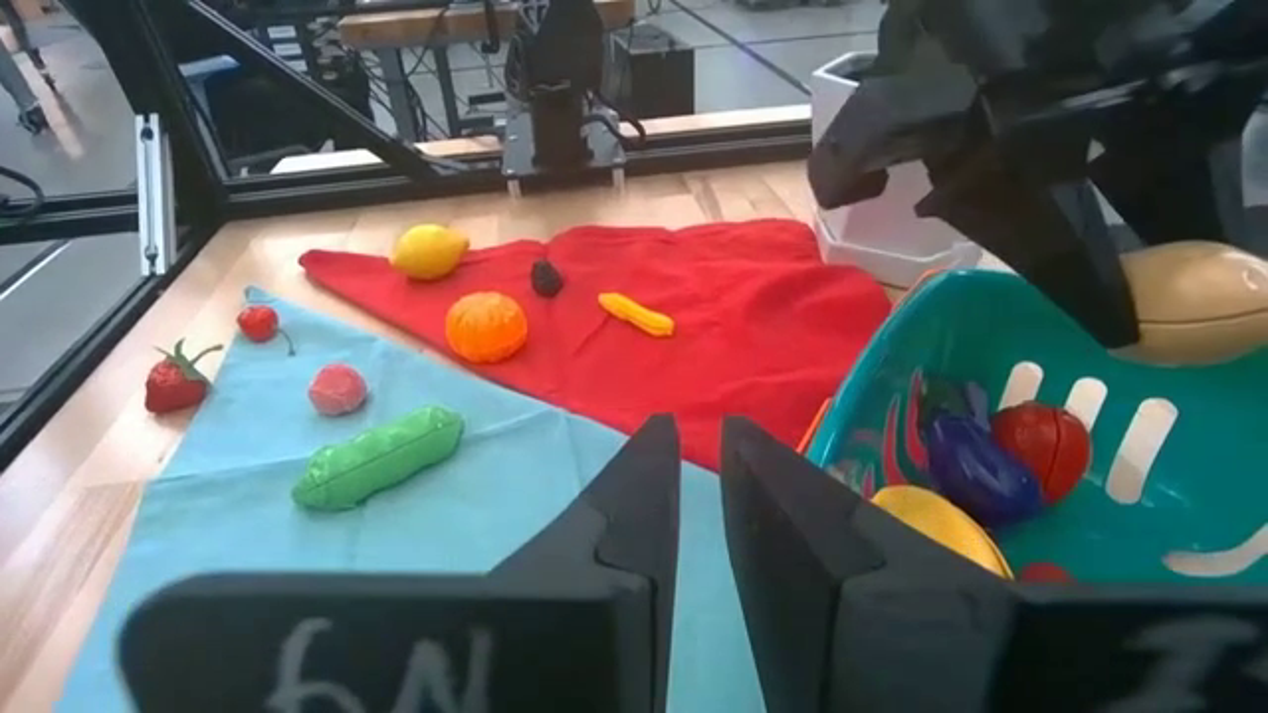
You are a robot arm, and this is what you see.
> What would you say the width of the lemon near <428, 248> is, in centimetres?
4.7 cm
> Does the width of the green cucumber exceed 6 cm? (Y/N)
N
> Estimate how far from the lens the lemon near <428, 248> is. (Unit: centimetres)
50.1 cm
